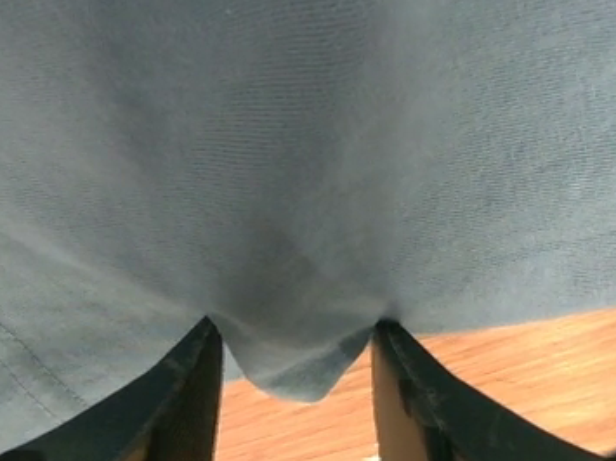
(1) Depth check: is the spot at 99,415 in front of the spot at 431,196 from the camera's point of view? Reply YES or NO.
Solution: YES.
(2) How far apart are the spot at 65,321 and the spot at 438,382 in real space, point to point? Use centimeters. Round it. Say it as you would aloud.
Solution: Nine centimetres.
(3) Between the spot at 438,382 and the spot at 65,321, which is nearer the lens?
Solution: The spot at 438,382.
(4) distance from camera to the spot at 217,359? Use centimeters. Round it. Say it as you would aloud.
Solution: Thirteen centimetres.
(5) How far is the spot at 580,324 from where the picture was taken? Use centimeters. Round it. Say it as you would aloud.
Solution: Fourteen centimetres.
